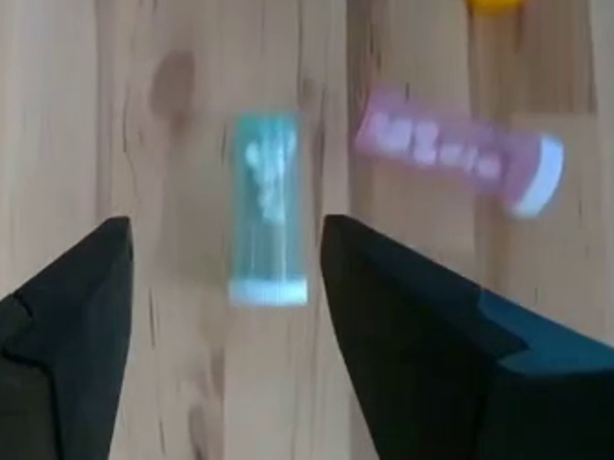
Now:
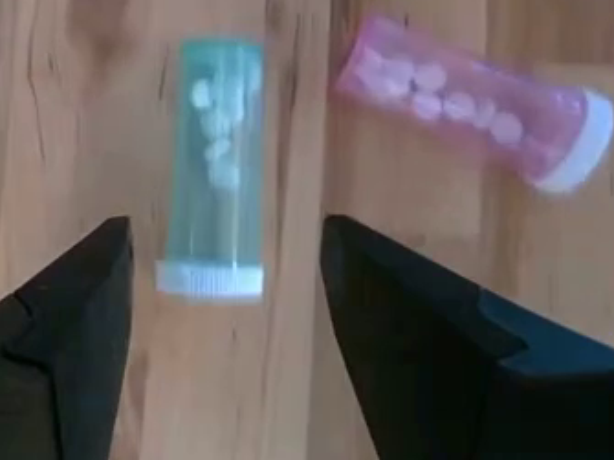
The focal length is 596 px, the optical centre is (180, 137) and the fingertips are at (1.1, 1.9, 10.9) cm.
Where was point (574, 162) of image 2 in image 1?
[537, 190]
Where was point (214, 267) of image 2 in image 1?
[269, 281]
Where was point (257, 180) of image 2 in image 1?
[298, 216]
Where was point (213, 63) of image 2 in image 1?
[260, 130]
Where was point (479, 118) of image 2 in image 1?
[465, 160]
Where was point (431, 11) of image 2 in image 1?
[425, 80]
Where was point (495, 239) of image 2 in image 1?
[489, 254]
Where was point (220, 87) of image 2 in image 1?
[266, 148]
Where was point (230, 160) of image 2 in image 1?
[276, 201]
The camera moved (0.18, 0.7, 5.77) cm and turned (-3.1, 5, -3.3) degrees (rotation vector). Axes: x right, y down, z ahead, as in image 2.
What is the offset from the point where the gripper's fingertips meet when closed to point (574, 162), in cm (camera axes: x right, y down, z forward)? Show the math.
In image 1: (537, 190)
Lens distortion: small
With the camera's turn undone = (537, 190) rotated by (3.1, -5, 3.3) degrees = (466, 174)
Disparity in x = 466 − 574 = -108 px
Pixels from centre = 466 − 180 = 286 px
Depth = (focal length × move right − pixels from centre × move ahead) / disparity = (596 × 0.18 − 286 × 5.77) / (-108) = (107.28 − 1650.22) / (-108) = -1542.94 / (-108) = 14.3 cm
Right of the camera = (x − centre x) × depth / focal length = (574 − 180) × 14.3 / 596 = 9.5 cm
Down from the camera = (y − centre y) × depth / focal length = (162 − 137) × 14.3 / 596 = 0.6 cm
Offset = (right, down, depth) − fingertips = (9.5, 0.6, 14.3) − (1.1, 1.9, 10.9) = (8.4, -1.3, 3.4) cm
Between the fingers? no
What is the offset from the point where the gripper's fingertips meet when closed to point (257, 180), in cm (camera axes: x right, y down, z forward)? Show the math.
In image 1: (298, 216)
Lens distortion: small
With the camera's turn undone = (298, 216) rotated by (3.1, -5, 3.3) degrees = (241, 188)
Disparity in x = 241 − 257 = -16 px
Pixels from centre = 241 − 180 = 61 px
Depth = (focal length × move right − pixels from centre × move ahead) / disparity = (596 × 0.18 − 61 × 5.77) / (-16) = (107.28 − 351.97) / (-16) = -244.69 / (-16) = 15.3 cm
Right of the camera = (x − centre x) × depth / focal length = (257 − 180) × 15.3 / 596 = 2.0 cm
Down from the camera = (y − centre y) × depth / focal length = (180 − 137) × 15.3 / 596 = 1.1 cm
Offset = (right, down, depth) − fingertips = (2.0, 1.1, 15.3) − (1.1, 1.9, 10.9) = (0.9, -0.8, 4.4) cm
Between the fingers? no
